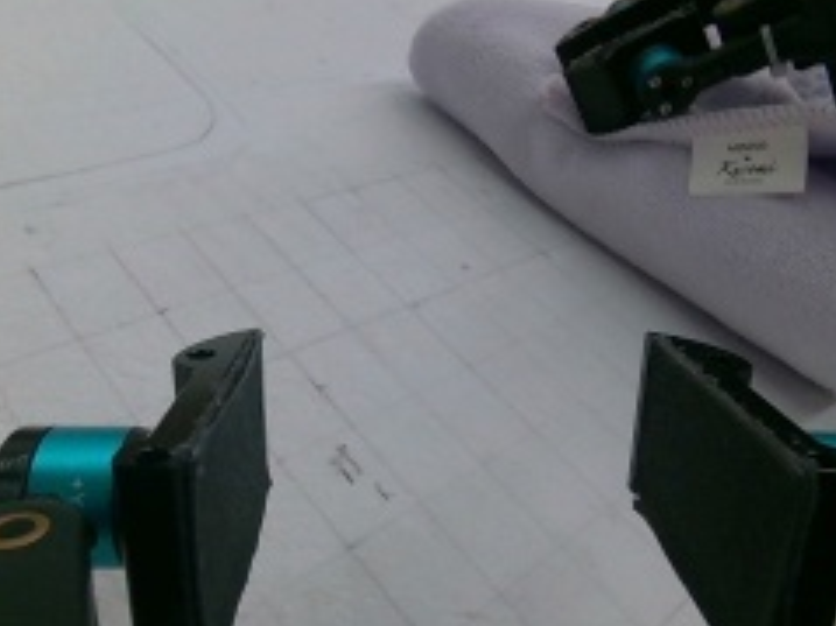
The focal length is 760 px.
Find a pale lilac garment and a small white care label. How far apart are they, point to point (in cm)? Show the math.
Pale lilac garment: at (827, 271), depth ≈ 20.2 cm
Small white care label: at (746, 162), depth ≈ 20.9 cm
Offset in the image plane ≈ 3.6 cm
Depth offset = 20.9 - 20.2 = 0.7 cm
Straight-line distance = √(offset in the image plane² + depth offset²) = √(3.6² + 0.7²) = 3.7 cm
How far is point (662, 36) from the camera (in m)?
0.215
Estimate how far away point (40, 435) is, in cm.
8.2
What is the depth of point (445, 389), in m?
0.184
